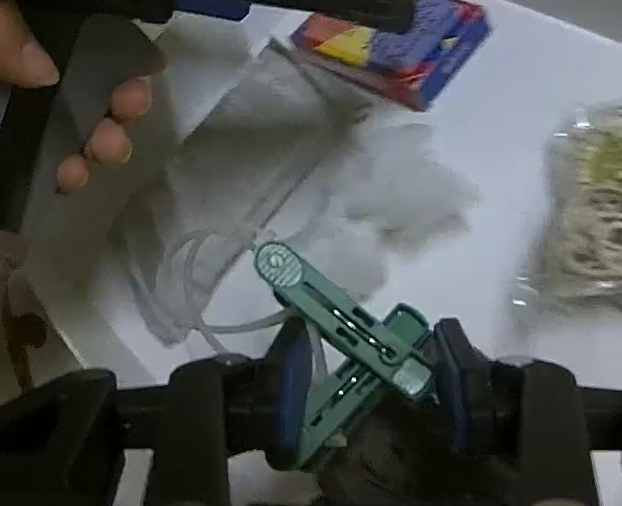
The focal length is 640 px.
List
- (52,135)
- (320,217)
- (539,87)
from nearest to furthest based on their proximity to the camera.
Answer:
(52,135)
(320,217)
(539,87)

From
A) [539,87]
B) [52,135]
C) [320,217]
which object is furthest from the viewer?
[539,87]

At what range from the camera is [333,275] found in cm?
25.3

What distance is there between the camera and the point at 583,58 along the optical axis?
281 millimetres

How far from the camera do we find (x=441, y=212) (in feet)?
0.837

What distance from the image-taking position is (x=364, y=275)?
25.5 centimetres

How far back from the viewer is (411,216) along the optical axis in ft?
0.825

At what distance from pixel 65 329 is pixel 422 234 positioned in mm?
157

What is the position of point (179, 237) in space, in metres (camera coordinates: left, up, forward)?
(0.063, 0.006, 0.305)

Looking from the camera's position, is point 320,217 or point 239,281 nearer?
point 320,217

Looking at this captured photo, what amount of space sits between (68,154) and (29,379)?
0.171 metres

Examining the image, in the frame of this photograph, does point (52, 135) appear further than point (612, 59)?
No

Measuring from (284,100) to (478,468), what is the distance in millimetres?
198

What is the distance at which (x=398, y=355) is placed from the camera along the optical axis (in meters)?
0.135

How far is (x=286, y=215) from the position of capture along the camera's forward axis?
0.989 feet

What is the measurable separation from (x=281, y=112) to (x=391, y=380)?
200 mm

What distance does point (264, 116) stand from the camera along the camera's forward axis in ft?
1.015

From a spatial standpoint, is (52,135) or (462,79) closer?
(52,135)

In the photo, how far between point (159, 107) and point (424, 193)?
0.171 meters

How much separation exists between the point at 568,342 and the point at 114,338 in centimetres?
20.6

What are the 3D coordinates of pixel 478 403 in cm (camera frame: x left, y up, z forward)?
(-2.6, -2.5, 9.9)

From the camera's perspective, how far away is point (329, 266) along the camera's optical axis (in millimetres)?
254

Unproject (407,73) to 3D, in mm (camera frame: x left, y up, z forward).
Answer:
(-45, 84, 292)
